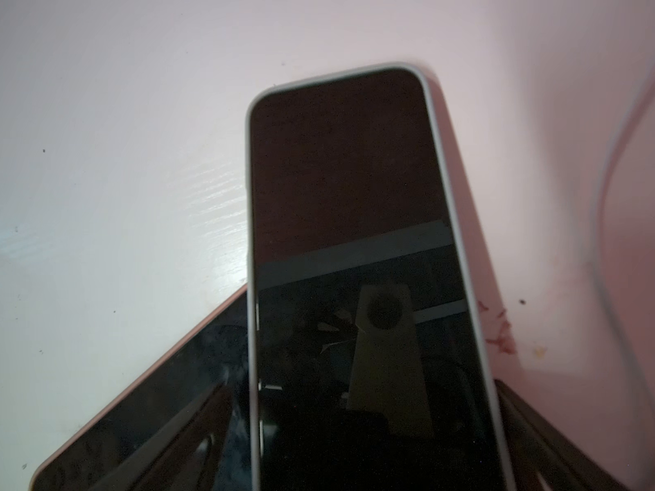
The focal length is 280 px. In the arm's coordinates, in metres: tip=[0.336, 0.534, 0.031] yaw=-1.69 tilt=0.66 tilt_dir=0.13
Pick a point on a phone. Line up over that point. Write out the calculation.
Phone: at (374, 406)
Spot straight below the gripper: (353, 398)
Error right in the picture ≈ 0.008 m
Error up in the picture ≈ 0.000 m
Picture right, in the arm's axes = (cos(yaw), sin(yaw)) = (cos(-1.69), sin(-1.69)) = (-0.119, -0.993)
Picture up, in the arm's axes = (-sin(yaw), cos(yaw)) = (0.993, -0.119)
Move = error right × picture right + error up × picture up = 0.008 × (-0.119, -0.993) + 0.000 × (0.993, -0.119) = (-0.001, -0.008) m
Target = tip + move = (0.336, 0.534) + (-0.001, -0.008) = (0.335, 0.526) m
Length of the move = √((-0.001)² + (-0.008)²) = 0.008 m
Lined up to begin with (within 0.02 m)? 0.008 < 0.02, so yes
